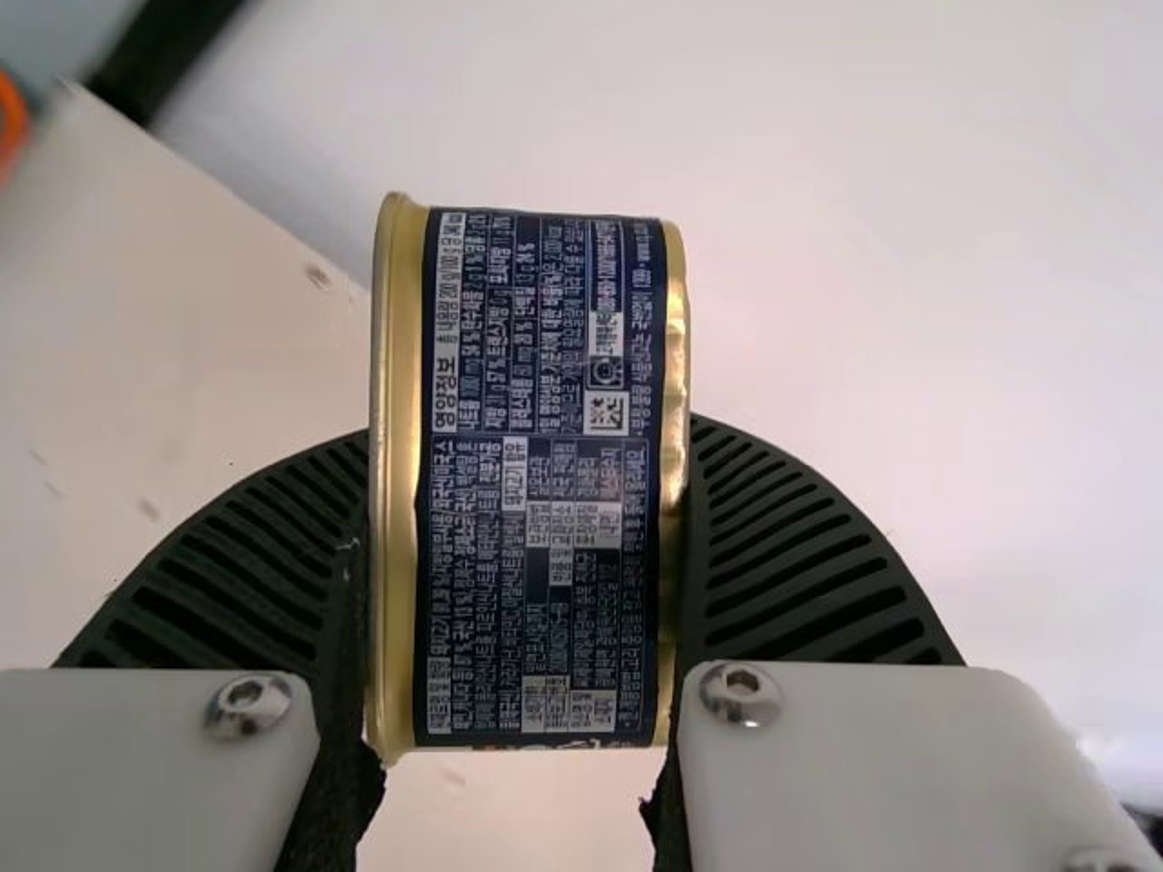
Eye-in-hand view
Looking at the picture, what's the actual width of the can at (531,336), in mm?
approximately 46 mm

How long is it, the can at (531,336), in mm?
approximately 80 mm

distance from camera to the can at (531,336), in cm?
approximately 10.5 cm

